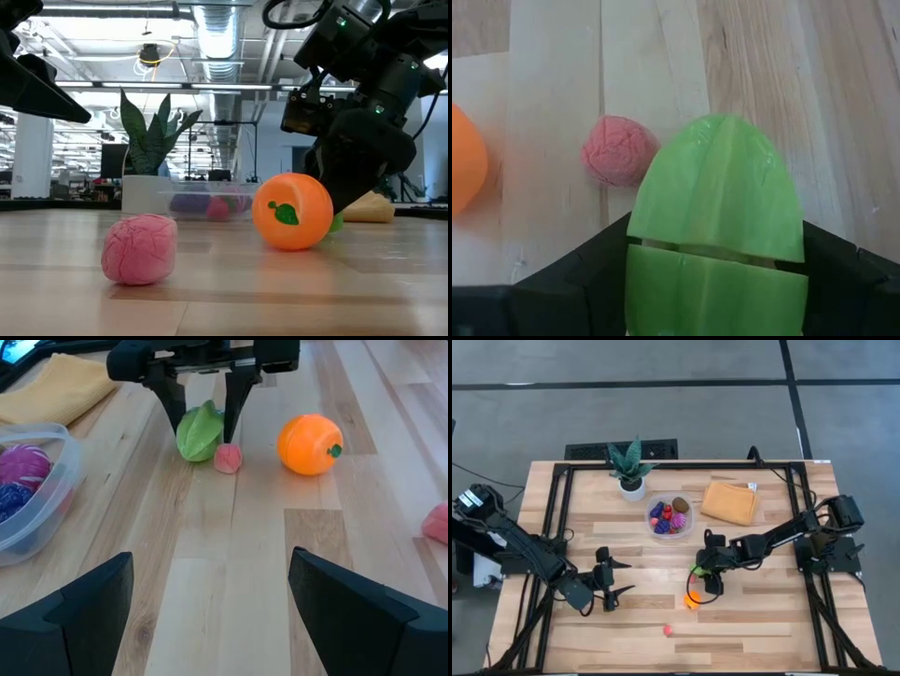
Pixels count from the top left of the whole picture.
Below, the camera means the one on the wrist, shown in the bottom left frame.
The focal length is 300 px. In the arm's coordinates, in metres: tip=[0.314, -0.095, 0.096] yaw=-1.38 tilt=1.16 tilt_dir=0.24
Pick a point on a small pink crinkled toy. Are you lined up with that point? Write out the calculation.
Small pink crinkled toy: at (227, 458)
Spot straight below the gripper: (217, 672)
Gap right in the picture ≈ 0.026 m
Gap up in the picture ≈ 0.187 m
Picture right, in the arm's axes = (cos(yaw), sin(yaw)) = (cos(-1.38), sin(-1.38)) = (0.190, -0.982)
Picture up, in the arm's axes = (-sin(yaw), cos(yaw)) = (0.982, 0.190)
Move = gap right * picture right + gap up * picture up = 0.026 * (0.190, -0.982) + 0.187 * (0.982, 0.190) = (0.189, 0.010) m
New position = tip + move = (0.314, -0.095) + (0.189, 0.010) = (0.503, -0.085) m
Length of the move = sqrt(0.189^2 + 0.010^2) = 0.189 m
Lined up (within 0.02 m)? 0.189 >= 0.02, so no
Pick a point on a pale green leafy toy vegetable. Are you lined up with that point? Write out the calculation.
Pale green leafy toy vegetable: at (199, 432)
Spot straight below the gripper: (217, 672)
Gap right in the picture ≈ 0.000 m
Gap up in the picture ≈ 0.215 m
Picture right, in the arm's axes = (cos(yaw), sin(yaw)) = (cos(-1.38), sin(-1.38)) = (0.190, -0.982)
Picture up, in the arm's axes = (-sin(yaw), cos(yaw)) = (0.982, 0.190)
Move = gap right * picture right + gap up * picture up = 0.000 * (0.190, -0.982) + 0.215 * (0.982, 0.190) = (0.211, 0.041) m
New position = tip + move = (0.314, -0.095) + (0.211, 0.041) = (0.525, -0.054) m
Length of the move = sqrt(0.211^2 + 0.041^2) = 0.215 m
Lined up (within 0.02 m)? 0.215 >= 0.02, so no
